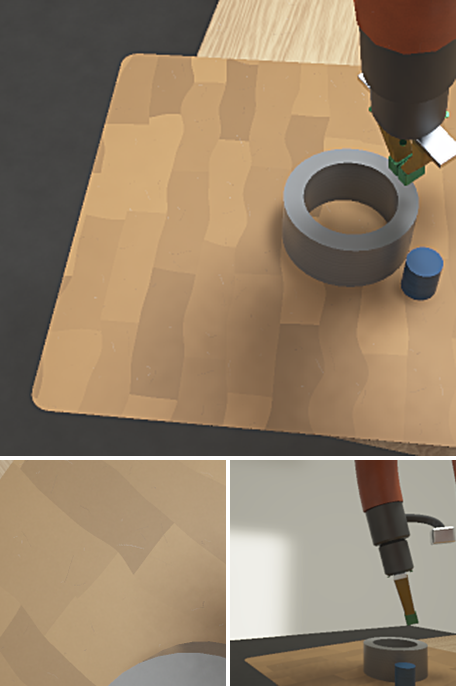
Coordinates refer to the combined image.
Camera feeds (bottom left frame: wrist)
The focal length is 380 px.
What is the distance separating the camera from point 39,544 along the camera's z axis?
0.246 m

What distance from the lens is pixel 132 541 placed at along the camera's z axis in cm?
22.4

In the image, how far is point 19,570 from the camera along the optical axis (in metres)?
0.250

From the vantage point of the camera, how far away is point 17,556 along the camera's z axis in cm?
25.2

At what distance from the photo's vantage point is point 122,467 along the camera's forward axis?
0.230m
